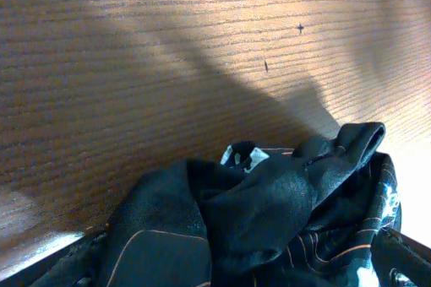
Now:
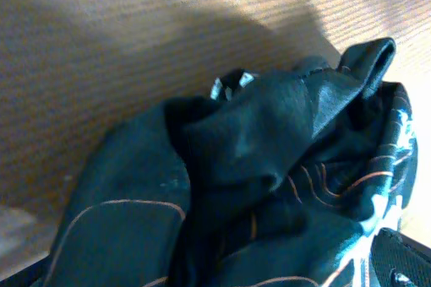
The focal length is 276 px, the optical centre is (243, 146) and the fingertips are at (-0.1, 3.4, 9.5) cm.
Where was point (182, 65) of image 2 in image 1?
[199, 130]
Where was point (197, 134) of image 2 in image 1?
[213, 207]
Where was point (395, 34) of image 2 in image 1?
[386, 105]
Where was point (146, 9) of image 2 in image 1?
[176, 83]
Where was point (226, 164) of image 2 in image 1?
[237, 236]
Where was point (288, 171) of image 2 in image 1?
[287, 244]
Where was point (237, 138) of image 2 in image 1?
[247, 216]
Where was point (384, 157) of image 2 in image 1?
[369, 230]
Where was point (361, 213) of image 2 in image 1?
[347, 283]
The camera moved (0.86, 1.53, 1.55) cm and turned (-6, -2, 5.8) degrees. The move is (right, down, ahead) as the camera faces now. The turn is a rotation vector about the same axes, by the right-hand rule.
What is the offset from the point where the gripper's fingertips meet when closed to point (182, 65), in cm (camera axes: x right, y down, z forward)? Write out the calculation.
Match in image 1: (199, 130)
Lens distortion: small
Corrected for the turn = (199, 130) rotated by (6, 2, -5.8) degrees = (206, 105)
Disparity in y = 105 − 65 = 40 px
Pixels from centre = 105 − 146 = -41 px
Depth = (focal length × move down − pixels from centre × move ahead) ÷ disparity = (276 × 1.53 − (-41) × 1.55) ÷ 40 = (422.28 − (-63.55)) ÷ 40 = 485.83 ÷ 40 = 12.1 cm
Right of the camera = (x − centre x) × depth ÷ focal length = (182 − 243) × 12.1 ÷ 276 = -2.7 cm
Down from the camera = (y − centre y) × depth ÷ focal length = (65 − 146) × 12.1 ÷ 276 = -3.6 cm
Offset = (right, down, depth) − fingertips = (-2.7, -3.6, 12.1) − (-0.1, 3.4, 9.5) = (-2.6, -7.0, 2.6) cm
Between the fingers? no
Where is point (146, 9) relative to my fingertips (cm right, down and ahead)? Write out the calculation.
Match in image 1: (176, 83)
Lens distortion: small
Corrected for the turn = (176, 83) rotated by (6, 2, -5.8) degrees = (177, 59)
Disparity in y = 59 − 9 = 50 px
Pixels from centre = 59 − 146 = -87 px
Depth = (focal length × move down − pixels from centre × move ahead) ÷ disparity = (276 × 1.53 − (-87) × 1.55) ÷ 50 = (422.28 − (-134.85)) ÷ 50 = 557.13 ÷ 50 = 11.1 cm
Right of the camera = (x − centre x) × depth ÷ focal length = (146 − 243) × 11.1 ÷ 276 = -3.9 cm
Down from the camera = (y − centre y) × depth ÷ focal length = (9 − 146) × 11.1 ÷ 276 = -5.5 cm
Offset = (right, down, depth) − fingertips = (-3.9, -5.5, 11.1) − (-0.1, 3.4, 9.5) = (-3.8, -8.9, 1.6) cm
Between the fingers? no
